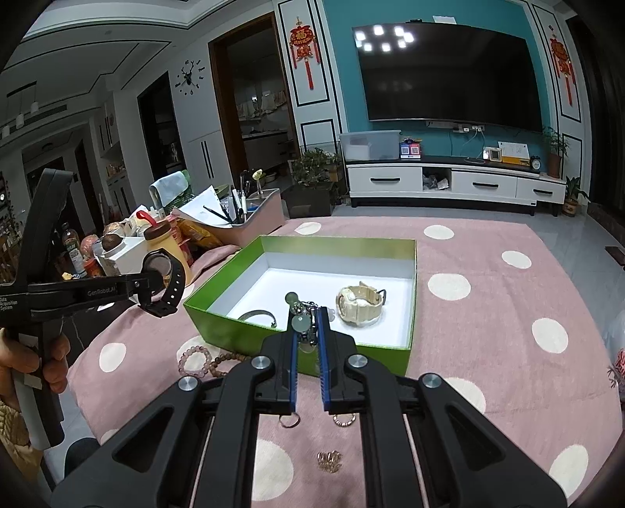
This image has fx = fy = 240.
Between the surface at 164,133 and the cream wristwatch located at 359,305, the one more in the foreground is the cream wristwatch located at 359,305.
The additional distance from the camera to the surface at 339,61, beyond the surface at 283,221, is 94.9 centimeters.
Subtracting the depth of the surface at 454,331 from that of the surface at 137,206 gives 273.3 centimeters.
